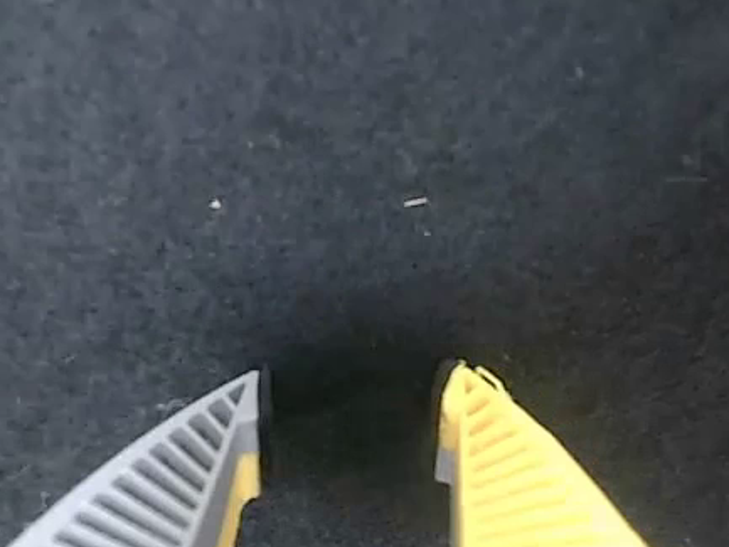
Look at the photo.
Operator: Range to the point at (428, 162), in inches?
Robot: 4.2
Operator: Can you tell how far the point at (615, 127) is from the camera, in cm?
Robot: 10.6
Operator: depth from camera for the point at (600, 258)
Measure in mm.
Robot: 114
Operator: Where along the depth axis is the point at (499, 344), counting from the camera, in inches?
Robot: 4.7
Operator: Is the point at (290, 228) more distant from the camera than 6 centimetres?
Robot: yes
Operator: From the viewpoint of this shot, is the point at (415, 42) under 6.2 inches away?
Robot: yes
